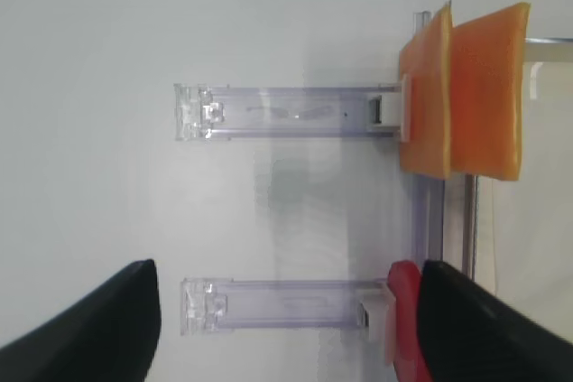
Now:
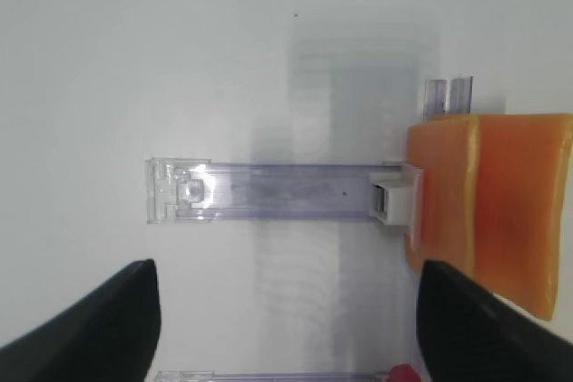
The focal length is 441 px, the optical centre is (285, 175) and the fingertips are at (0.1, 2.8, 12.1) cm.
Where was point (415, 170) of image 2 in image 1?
[403, 76]
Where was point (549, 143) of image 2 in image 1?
[509, 29]
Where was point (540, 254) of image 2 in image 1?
[506, 121]
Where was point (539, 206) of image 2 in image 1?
[503, 82]
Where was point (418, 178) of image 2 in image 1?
[405, 81]
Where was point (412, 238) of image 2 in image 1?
[403, 137]
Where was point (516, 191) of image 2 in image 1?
[485, 75]
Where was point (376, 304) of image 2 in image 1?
[376, 216]
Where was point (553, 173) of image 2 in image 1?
[513, 52]
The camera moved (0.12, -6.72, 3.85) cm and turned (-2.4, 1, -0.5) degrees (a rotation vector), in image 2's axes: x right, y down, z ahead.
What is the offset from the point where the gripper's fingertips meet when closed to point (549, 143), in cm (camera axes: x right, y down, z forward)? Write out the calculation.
In image 1: (509, 29)
Lens distortion: small
Without the rotation = (509, 29) rotated by (2.4, -1, 0.5) degrees = (504, 12)
Shift in y = 12 - 143 = -131 px
Pixels from centre = 12 - 175 = -163 px
Depth = (focal length * move down - pixels from centre * move ahead) / shift = (441 * (-6.72) - (-163) * 3.85) / (-131) = (-2963.52 - (-627.55)) / (-131) = -2335.97 / (-131) = 17.8 cm
Right of the camera ≈ 10.5 cm
Down from the camera ≈ -1.3 cm
Offset = (right, down, depth) - fingertips = (10.5, -1.3, 17.8) - (0.1, 2.8, 12.1) = (10.4, -4.1, 5.7) cm
If I closed now, would that point be between the fingertips? no
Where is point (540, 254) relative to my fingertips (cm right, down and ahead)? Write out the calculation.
In image 1: (506, 121)
Lens distortion: small
Without the rotation = (506, 121) rotated by (2.4, -1, 0.5) degrees = (498, 105)
Shift in y = 105 - 254 = -149 px
Pixels from centre = 105 - 175 = -70 px
Depth = (focal length * move down - pixels from centre * move ahead) / shift = (441 * (-6.72) - (-70) * 3.85) / (-149) = (-2963.52 - (-269.5)) / (-149) = -2694.02 / (-149) = 18.1 cm
Right of the camera = (x - centre x) * depth / focal length = (540 - 285) * 18.1 / 441 = 10.5 cm
Down from the camera = (y - centre y) * depth / focal length = (254 - 175) * 18.1 / 441 = 3.2 cm
Offset = (right, down, depth) - fingertips = (10.5, 3.2, 18.1) - (0.1, 2.8, 12.1) = (10.4, 0.4, 6.0) cm
If I closed now, would that point be between the fingertips? no
